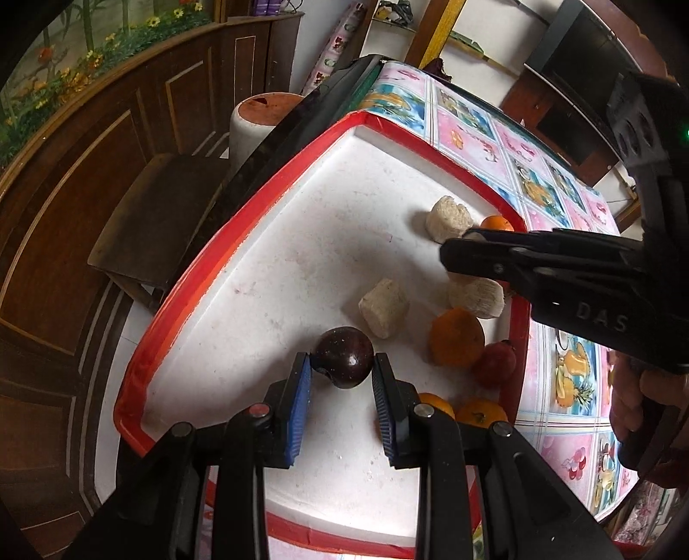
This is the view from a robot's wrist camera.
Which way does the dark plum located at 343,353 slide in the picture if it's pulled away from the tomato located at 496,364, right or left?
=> left
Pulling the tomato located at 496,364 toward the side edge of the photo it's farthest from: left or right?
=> left
